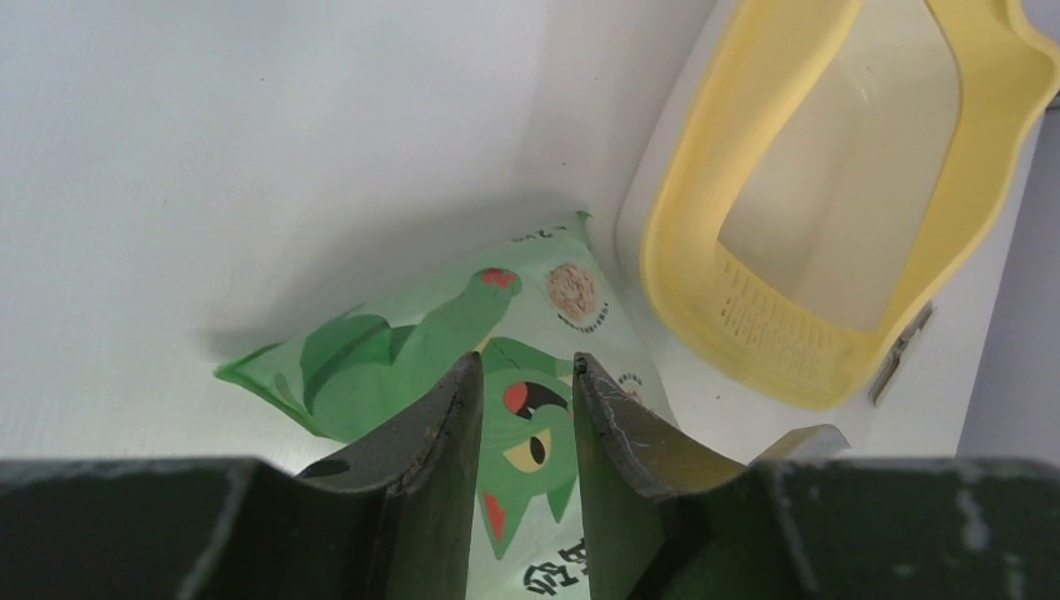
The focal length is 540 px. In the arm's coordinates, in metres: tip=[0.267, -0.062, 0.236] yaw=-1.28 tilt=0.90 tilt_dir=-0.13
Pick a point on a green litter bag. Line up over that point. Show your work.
Green litter bag: at (520, 305)
Spot straight below the gripper: (399, 313)
Error right in the picture ≈ 0.065 m
Error up in the picture ≈ 0.002 m
Picture right, in the arm's axes = (cos(yaw), sin(yaw)) = (cos(-1.28), sin(-1.28)) = (0.287, -0.958)
Picture up, in the arm's axes = (-sin(yaw), cos(yaw)) = (0.958, 0.287)
Move = error right × picture right + error up × picture up = 0.065 × (0.287, -0.958) + 0.002 × (0.958, 0.287) = (0.021, -0.062) m
Target = tip + move = (0.267, -0.062) + (0.021, -0.062) = (0.288, -0.124) m
Length of the move = √(0.021² + (-0.062)²) = 0.065 m
Lined up already (within 0.02 m)? 0.065 ≥ 0.02, so no
